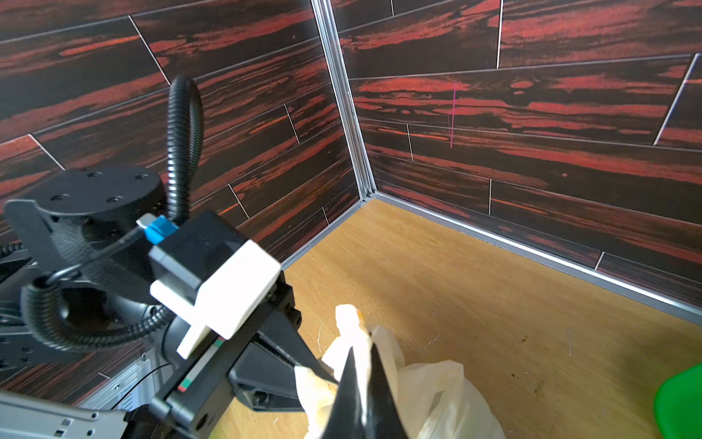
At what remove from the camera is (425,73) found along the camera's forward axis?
54.6 centimetres

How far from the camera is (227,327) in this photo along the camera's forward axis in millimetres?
112

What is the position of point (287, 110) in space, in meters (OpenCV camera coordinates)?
(-0.193, -0.283, 0.692)

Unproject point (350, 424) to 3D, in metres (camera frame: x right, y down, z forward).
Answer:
(-0.001, 0.051, 0.065)

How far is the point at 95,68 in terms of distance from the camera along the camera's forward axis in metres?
0.443

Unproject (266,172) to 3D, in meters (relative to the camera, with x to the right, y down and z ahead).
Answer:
(-0.257, -0.121, 0.708)

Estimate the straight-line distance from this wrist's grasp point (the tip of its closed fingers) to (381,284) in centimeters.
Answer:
53.4

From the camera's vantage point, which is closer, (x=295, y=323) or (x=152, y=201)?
(x=152, y=201)

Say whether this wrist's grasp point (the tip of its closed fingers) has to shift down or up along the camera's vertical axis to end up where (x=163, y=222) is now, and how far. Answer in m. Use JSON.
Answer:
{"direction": "up", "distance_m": 0.049}

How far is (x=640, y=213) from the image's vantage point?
40.6cm

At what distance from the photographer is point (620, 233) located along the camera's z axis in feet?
1.455

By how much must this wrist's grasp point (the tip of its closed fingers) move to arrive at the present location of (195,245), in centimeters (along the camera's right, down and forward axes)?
(-7.9, -3.9, 1.9)

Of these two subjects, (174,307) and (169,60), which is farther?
(169,60)

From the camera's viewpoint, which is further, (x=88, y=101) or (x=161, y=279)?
(x=88, y=101)

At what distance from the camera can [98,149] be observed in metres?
0.476

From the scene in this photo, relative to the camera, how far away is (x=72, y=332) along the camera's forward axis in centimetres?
16.1

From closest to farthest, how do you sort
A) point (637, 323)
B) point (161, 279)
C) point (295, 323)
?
point (161, 279) → point (295, 323) → point (637, 323)

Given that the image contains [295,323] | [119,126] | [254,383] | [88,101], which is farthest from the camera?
[119,126]

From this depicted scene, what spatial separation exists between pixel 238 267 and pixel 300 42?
720 mm

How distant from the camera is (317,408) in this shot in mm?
139

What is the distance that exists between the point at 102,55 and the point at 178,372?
0.588 meters

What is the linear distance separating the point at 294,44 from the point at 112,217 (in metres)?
0.667

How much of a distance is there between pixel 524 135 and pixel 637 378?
15.64 inches

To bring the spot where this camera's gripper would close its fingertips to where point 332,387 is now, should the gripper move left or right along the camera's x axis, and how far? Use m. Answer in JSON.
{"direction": "left", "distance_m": 0.019}

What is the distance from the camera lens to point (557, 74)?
1.260ft

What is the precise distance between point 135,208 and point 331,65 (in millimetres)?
714

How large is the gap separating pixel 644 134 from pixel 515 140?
169mm
